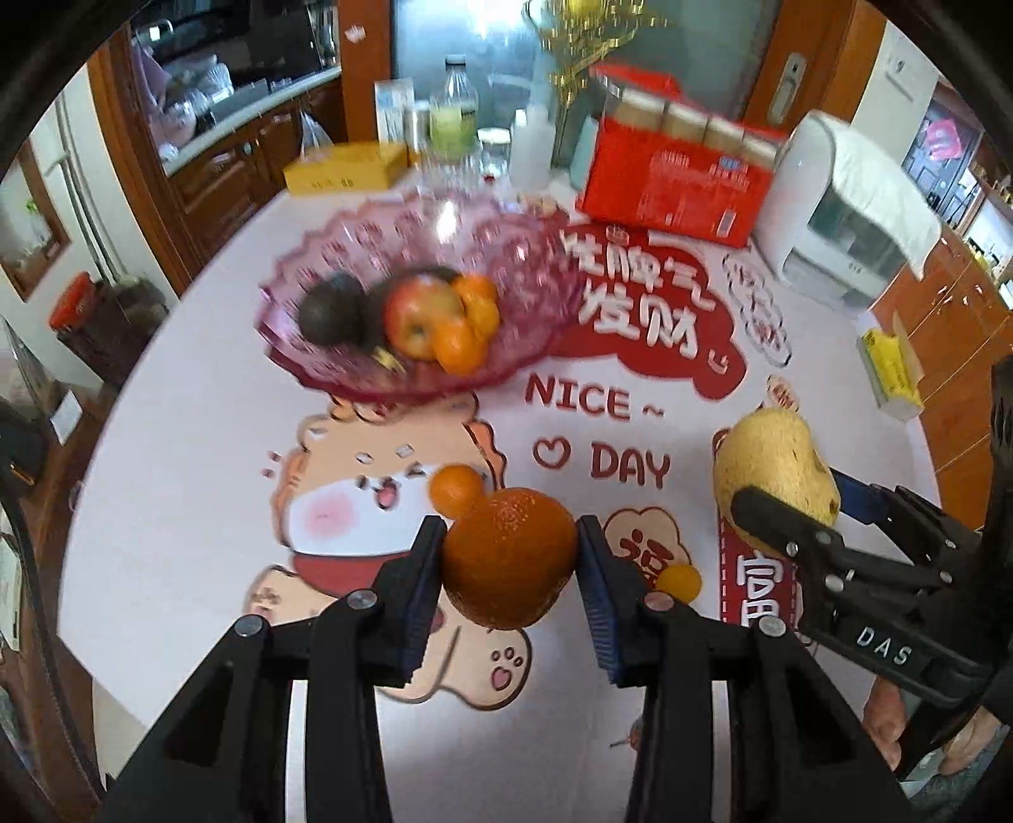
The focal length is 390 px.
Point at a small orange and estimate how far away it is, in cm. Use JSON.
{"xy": [456, 488], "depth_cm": 24.7}
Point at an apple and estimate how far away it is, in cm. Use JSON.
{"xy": [421, 314], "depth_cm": 28.6}
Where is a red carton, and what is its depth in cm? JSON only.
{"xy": [672, 184], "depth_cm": 40.7}
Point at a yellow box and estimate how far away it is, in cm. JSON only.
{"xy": [346, 166], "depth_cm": 44.2}
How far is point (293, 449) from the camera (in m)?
0.284
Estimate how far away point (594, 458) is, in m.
0.304
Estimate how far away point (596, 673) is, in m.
0.225
